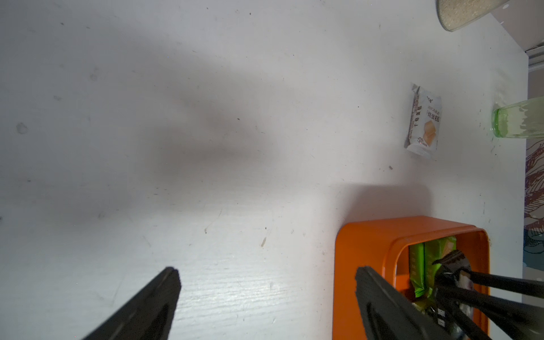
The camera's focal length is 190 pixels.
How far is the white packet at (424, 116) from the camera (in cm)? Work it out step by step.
Physical span ≈ 8.2 cm
Edge pixels: (421, 155), (427, 91)
Apparent span = √((427 - 421)² + (155 - 91)²) = 64 px
Depth = focal length · physical span / apparent span = 190 · 8.2 / 64 = 24.3 cm
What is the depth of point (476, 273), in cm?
20.6
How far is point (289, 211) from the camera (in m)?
0.18
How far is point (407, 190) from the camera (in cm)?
25.6
